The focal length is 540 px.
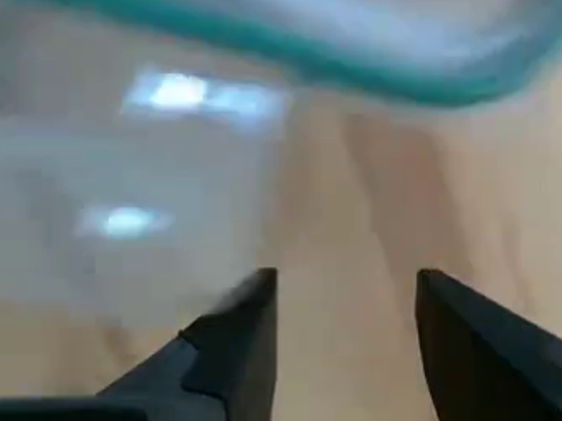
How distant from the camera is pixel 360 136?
162 millimetres

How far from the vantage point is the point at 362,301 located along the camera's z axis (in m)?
0.17

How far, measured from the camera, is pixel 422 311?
101 millimetres

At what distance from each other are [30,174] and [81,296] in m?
0.04

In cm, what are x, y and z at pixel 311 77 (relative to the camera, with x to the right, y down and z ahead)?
(0.9, -3.8, 15.5)

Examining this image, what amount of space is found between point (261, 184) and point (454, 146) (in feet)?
0.21

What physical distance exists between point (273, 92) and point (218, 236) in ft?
0.14

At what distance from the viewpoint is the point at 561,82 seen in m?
0.17

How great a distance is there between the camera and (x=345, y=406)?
0.18 metres

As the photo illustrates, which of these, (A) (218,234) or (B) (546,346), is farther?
(A) (218,234)

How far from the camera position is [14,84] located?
0.14 metres

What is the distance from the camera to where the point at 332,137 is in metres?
0.16

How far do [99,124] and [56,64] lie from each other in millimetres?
18

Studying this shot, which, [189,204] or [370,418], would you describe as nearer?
[189,204]

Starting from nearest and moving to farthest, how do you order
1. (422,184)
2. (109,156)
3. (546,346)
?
1. (546,346)
2. (109,156)
3. (422,184)

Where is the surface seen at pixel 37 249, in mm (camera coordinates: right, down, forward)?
(-65, 11, 149)

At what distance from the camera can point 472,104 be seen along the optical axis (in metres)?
0.17

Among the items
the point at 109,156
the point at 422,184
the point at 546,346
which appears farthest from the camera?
the point at 422,184

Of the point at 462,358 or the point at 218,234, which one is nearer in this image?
the point at 462,358

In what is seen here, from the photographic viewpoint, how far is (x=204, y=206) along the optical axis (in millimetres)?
156

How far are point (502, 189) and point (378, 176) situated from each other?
4.6 cm

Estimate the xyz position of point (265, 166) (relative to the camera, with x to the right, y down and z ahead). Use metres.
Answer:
(-0.004, -0.013, 0.158)
